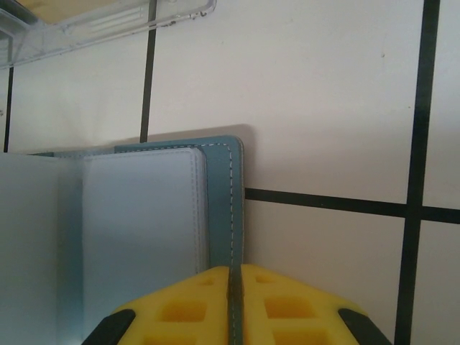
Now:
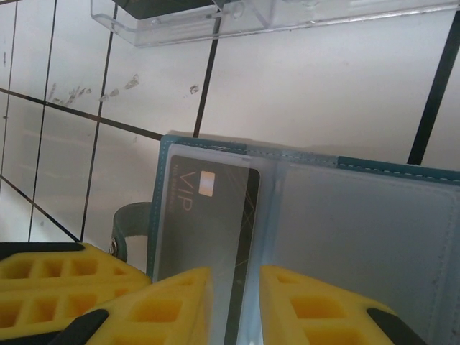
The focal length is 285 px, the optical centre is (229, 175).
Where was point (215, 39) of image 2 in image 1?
[11, 67]
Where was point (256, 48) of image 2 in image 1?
[41, 71]
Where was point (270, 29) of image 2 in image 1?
[47, 55]
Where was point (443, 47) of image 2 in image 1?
[146, 55]
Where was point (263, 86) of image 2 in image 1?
[48, 102]
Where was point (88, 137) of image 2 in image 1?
out of view
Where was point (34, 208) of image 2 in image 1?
out of view
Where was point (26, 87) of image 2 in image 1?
out of view
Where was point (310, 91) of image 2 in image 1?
[79, 100]
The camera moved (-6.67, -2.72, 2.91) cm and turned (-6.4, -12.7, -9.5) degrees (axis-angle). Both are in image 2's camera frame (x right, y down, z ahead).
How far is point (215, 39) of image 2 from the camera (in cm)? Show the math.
In image 1: (11, 67)
Lens distortion: small
With the camera's turn undone = (11, 67) rotated by (6.4, 12.7, 9.5) degrees = (110, 17)
Disparity in x = 110 − 215 = -105 px
Pixels from centre = 110 − 229 = -119 px
Depth = (focal length × move right − pixels from centre × move ahead) ÷ disparity = (285 × (-6.67) − (-119) × 2.91) ÷ (-105) = (-1900.95 − (-346.29)) ÷ (-105) = -1554.66 ÷ (-105) = 14.8 cm
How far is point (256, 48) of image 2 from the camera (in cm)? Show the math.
In image 1: (41, 71)
Lens distortion: small
With the camera's turn undone = (41, 71) rotated by (6.4, 12.7, 9.5) degrees = (134, 23)
Disparity in x = 134 − 256 = -122 px
Pixels from centre = 134 − 229 = -95 px
Depth = (focal length × move right − pixels from centre × move ahead) ÷ disparity = (285 × (-6.67) − (-95) × 2.91) ÷ (-122) = (-1900.95 − (-276.45)) ÷ (-122) = -1624.5 ÷ (-122) = 13.3 cm
